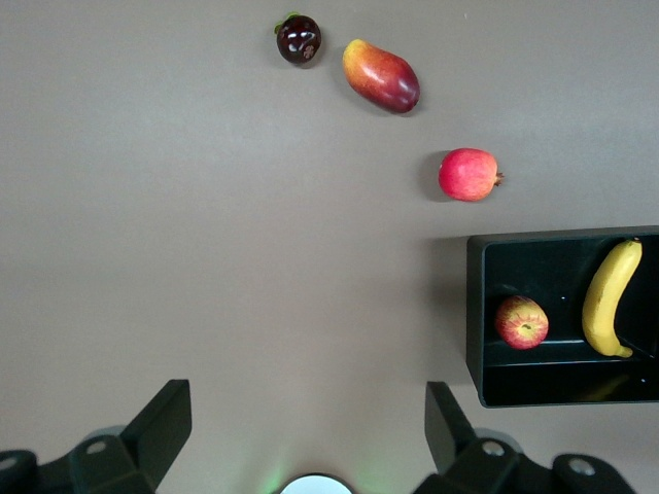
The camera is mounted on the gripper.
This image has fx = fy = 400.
Input: Please tell me the depth of the banana at x=609, y=298 as seen from the camera. Reply in plain English.
Output: 0.587 metres or so.
Input: For the spot at pixel x=612, y=376 and the spot at pixel x=282, y=444, whose distance to the camera is larger? Reply in plain English.
Output: It would be the spot at pixel x=282, y=444.
Input: Can you tell how far the apple at x=522, y=322 is from the camera? Reply in plain English.
Output: The apple at x=522, y=322 sits about 0.573 metres away.
Input: What's the depth to the spot at pixel x=286, y=258? Reply in plain English.
Output: It's roughly 0.638 metres from the lens.
Input: Q: distance between the apple at x=522, y=322 and the box at x=477, y=308? Reply in plain English.
Output: Estimated: 0.074 metres.
Input: How far is the banana at x=609, y=298 from the spot at pixel x=612, y=376? Reply in plain English.
Output: Around 0.124 metres.
Input: What distance is the box at x=477, y=308 from the camera at? Reply in plain English.
Output: 0.562 metres or so.
Input: the depth at the spot at pixel x=32, y=122? Reply in plain English.
Output: Around 0.611 metres.
